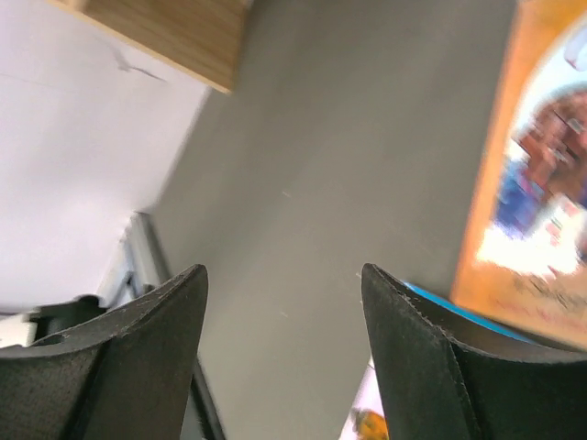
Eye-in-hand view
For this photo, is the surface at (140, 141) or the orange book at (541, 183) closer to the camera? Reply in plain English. The orange book at (541, 183), it seems.
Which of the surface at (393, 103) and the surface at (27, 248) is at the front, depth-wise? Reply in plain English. The surface at (393, 103) is the nearer one.
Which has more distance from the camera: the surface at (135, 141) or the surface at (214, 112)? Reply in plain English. I think the surface at (135, 141).
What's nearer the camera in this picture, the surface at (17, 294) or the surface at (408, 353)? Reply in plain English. The surface at (408, 353).
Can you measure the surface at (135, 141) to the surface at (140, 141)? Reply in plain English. Around 1.0 cm.
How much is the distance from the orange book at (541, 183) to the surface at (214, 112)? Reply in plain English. They're about 46.2 cm apart.
